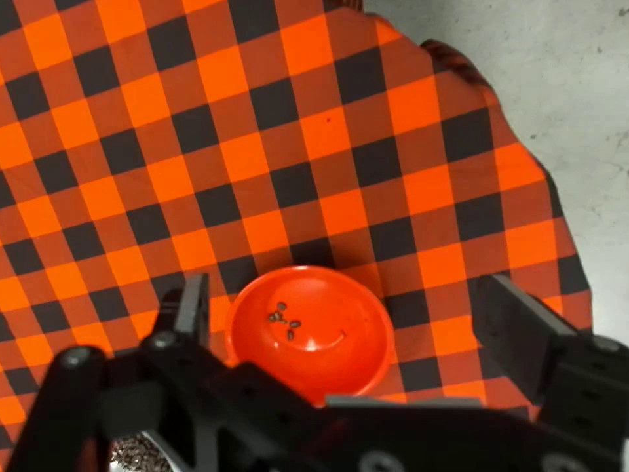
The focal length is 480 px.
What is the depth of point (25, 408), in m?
0.65
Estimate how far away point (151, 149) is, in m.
0.49
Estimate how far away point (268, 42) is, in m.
0.43
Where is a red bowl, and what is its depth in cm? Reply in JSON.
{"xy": [331, 359], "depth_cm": 51.9}
